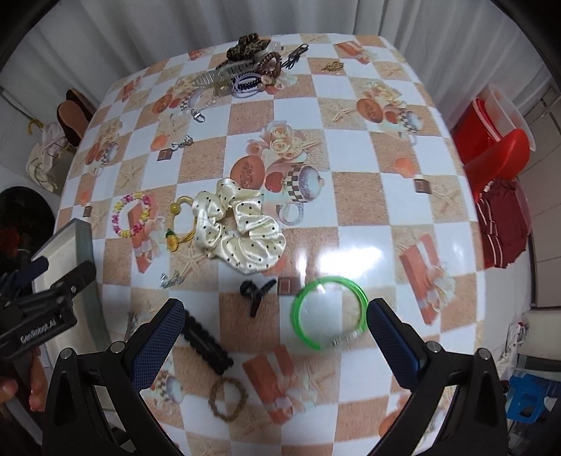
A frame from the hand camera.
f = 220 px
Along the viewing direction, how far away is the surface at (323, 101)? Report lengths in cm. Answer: It's about 26.4 centimetres away.
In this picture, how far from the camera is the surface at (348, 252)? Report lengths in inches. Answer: Estimated at 8.6 inches.
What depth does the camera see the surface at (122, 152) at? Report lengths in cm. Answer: Roughly 28.3 centimetres from the viewpoint.
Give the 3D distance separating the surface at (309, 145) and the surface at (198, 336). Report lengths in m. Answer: approx 0.260 metres
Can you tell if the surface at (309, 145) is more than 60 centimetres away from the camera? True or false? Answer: false
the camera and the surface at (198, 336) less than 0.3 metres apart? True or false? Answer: true
